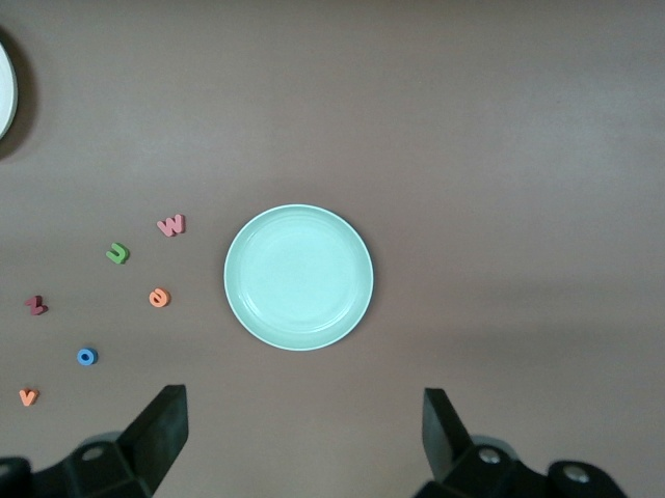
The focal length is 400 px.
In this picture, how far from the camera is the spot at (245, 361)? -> 58.0 centimeters.
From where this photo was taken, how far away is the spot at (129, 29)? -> 52.4 centimeters.
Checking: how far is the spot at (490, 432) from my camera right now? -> 57.7 centimeters.
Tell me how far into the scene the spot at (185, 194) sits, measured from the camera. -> 55.1 centimeters.
